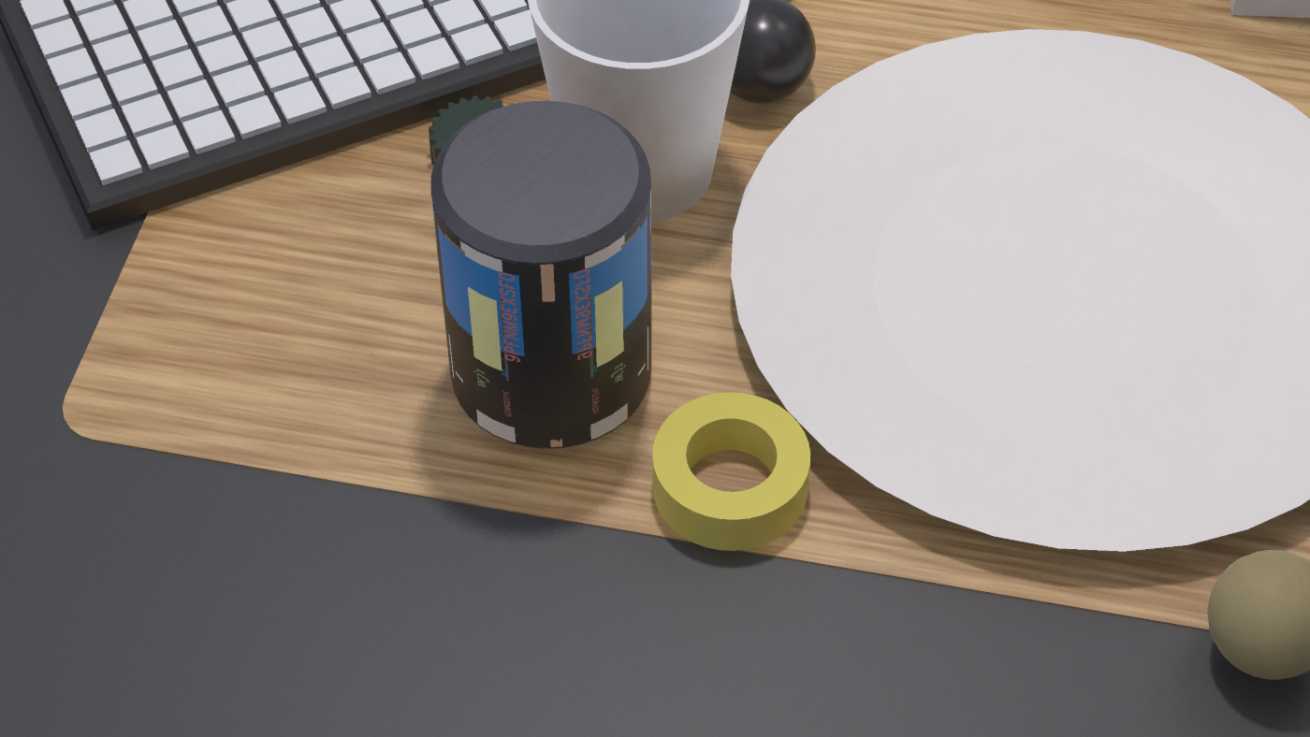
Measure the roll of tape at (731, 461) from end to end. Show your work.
True size ≈ 5.8 cm
Opposite edges: (731, 393), (731, 550)
Size in pixels = 550 - 393 = 157 px
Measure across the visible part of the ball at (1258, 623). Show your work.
True size ≈ 4.1 cm
Opposite edges: (1258, 552), (1258, 676)
Size in pixels = 676 - 552 = 124 px
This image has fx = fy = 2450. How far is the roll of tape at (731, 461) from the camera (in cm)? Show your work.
Distance = focal length * true size / size in pixels = 2450 * 5.8 / 157 = 90.5 cm
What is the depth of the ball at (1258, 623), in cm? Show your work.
Distance = focal length * true size / size in pixels = 2450 * 4.1 / 124 = 81.0 cm
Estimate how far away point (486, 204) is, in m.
0.81
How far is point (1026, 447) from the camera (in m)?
0.88
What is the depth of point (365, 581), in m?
0.85
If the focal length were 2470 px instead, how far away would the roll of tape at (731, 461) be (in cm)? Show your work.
Distance = focal length * true size / size in pixels = 2470 * 5.8 / 157 = 91.2 cm
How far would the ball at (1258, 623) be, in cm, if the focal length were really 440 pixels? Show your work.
Distance = focal length * true size / size in pixels = 440 * 4.1 / 124 = 14.5 cm
